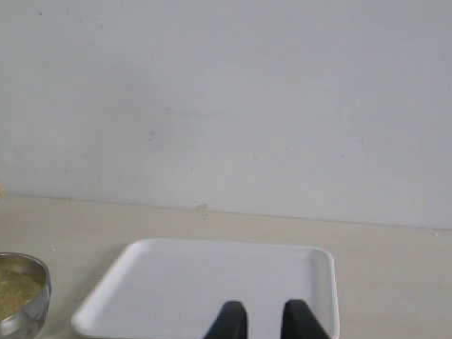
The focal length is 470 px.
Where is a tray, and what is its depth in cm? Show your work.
Location: (163, 292)
Edge pixels: (95, 287), (336, 300)
Size in pixels = sqrt((336 - 95)^2 + (300 - 287)^2) = 241 px
Real size ≈ 26.0 cm
Depth = focal length * real size / size in pixels = 470 * 26.0 / 241 = 50.7 cm
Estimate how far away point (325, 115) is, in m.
0.634
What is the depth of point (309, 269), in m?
0.569
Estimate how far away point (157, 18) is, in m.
0.609
